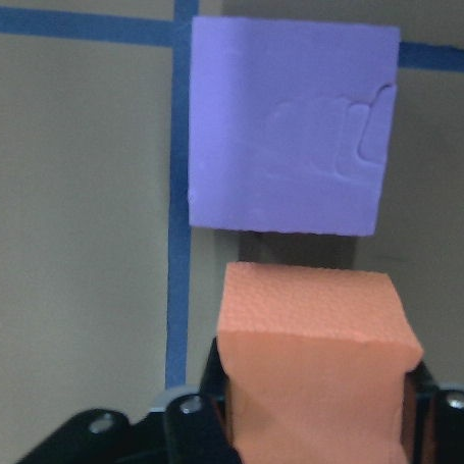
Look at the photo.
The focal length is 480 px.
gripper aperture needed for the purple block located at [290, 126] in cm?
6.1

In this picture, how far from the camera is the orange block located at [316, 358] in cm?
13.5

Can you tell how far the purple block located at [290, 126] is from the camera in cm?
14.3

